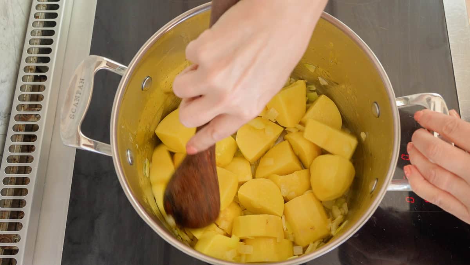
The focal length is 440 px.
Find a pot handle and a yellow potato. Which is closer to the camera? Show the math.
Pot handle: pixel (82, 103), depth ≈ 36.8 cm
Yellow potato: pixel (330, 138), depth ≈ 43.7 cm
Comparison: 36.8 < 43.7
Closer: pot handle
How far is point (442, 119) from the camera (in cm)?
35.0
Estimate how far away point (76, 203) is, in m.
0.436
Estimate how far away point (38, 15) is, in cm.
47.8
